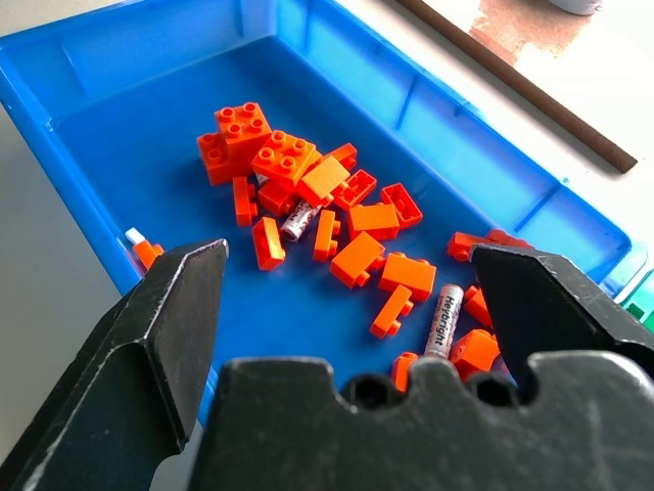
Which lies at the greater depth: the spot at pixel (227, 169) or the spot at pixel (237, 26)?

spot at pixel (237, 26)

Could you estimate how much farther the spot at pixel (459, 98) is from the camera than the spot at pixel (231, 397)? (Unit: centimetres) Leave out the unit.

18.0

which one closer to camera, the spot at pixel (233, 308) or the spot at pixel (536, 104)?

spot at pixel (233, 308)

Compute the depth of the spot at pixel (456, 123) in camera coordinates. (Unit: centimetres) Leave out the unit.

23.5

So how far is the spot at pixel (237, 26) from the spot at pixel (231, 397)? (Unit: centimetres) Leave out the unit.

31.4

